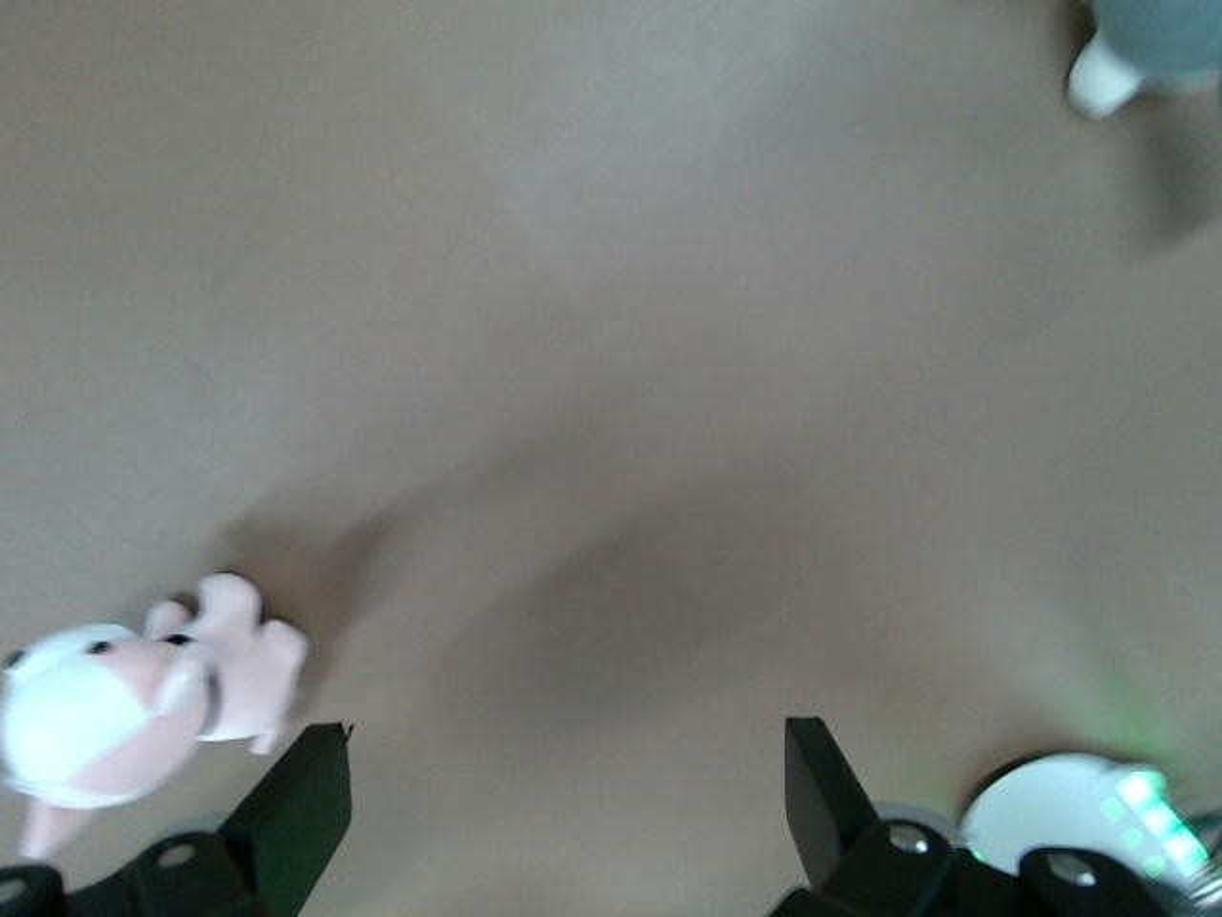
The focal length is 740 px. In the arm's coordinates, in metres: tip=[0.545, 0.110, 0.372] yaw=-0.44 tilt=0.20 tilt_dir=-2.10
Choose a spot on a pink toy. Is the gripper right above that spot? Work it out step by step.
Pink toy: pixel (107, 707)
Spot straight below the gripper: (603, 382)
Gap right in the image ~ -0.287 m
Gap up in the image ~ -0.157 m
Image right, in the arm's axes = (cos(yaw), sin(yaw)) = (cos(-0.44), sin(-0.44)) = (0.905, -0.426)
Image up, in the arm's axes = (-sin(yaw), cos(yaw)) = (0.426, 0.905)
Move = gap right * image right + gap up * image up = -0.287 * (0.905, -0.426) + (-0.157) * (0.426, 0.905) = (-0.327, -0.020) m
Goal = tip + move = (0.545, 0.110) + (-0.327, -0.020) = (0.218, 0.090) m
Distance to move = sqrt((-0.327)**2 + (-0.020)**2) = 0.328 m
Lined up (within 0.02 m)? 0.328 >= 0.02, so no
